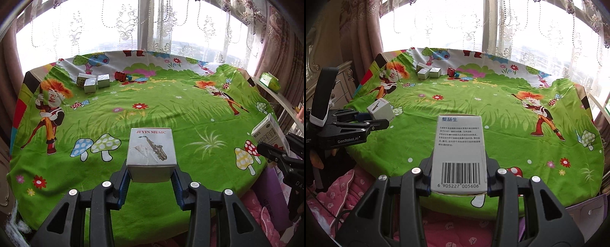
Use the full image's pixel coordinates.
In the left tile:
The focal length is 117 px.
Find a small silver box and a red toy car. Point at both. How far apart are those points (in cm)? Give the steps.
Small silver box: pixel (150, 148), depth ≈ 9.6 cm
Red toy car: pixel (121, 75), depth ≈ 41.1 cm
Gap across the image ≈ 25.5 cm
Depth gap = 41.1 - 9.6 = 31.5 cm
Straight-line distance = sqrt(gap across the image^2 + depth gap^2) = sqrt(25.5^2 + 31.5^2) = 40.5 cm
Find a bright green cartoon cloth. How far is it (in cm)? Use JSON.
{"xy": [171, 113], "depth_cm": 27.6}
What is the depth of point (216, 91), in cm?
40.8
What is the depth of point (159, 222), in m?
0.12
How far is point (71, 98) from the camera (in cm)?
31.6
